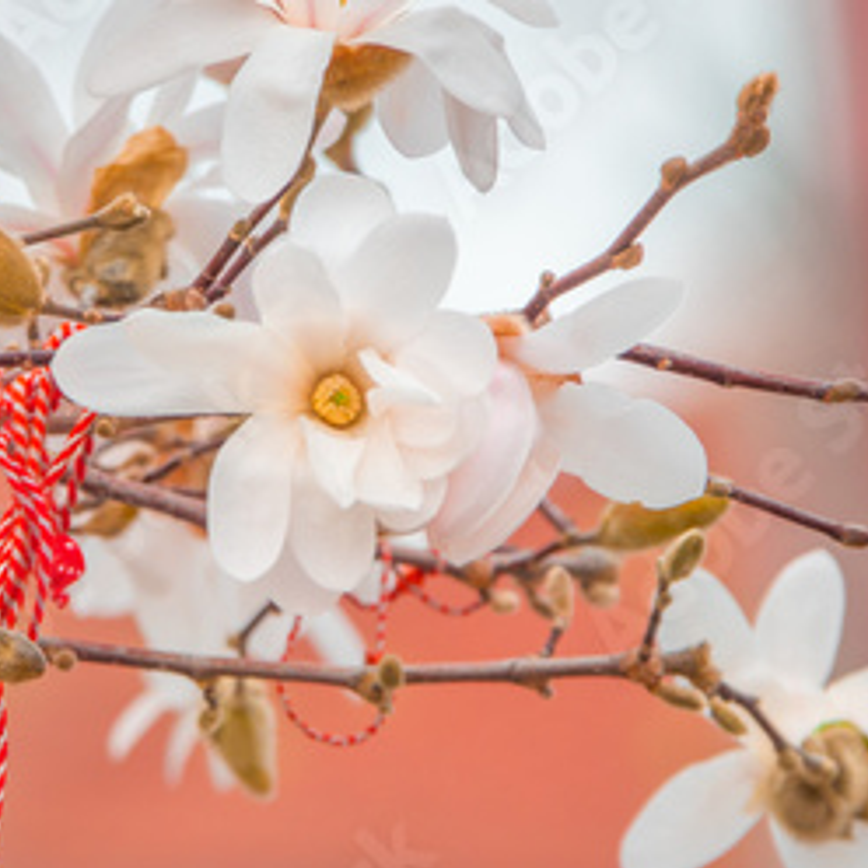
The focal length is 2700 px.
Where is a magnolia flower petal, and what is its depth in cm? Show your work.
Location: (169, 365)
Edge pixels: (54, 369), (299, 369)
Apparent size = 299 − 54 = 245 px
True size ≈ 4.8 cm
Depth = focal length × true size / apparent size = 2700 × 4.8 / 245 = 52.9 cm
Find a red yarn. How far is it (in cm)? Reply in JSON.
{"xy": [15, 607], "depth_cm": 56.9}
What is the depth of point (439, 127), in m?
0.57
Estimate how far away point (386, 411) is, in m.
0.52
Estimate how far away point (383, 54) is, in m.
0.55
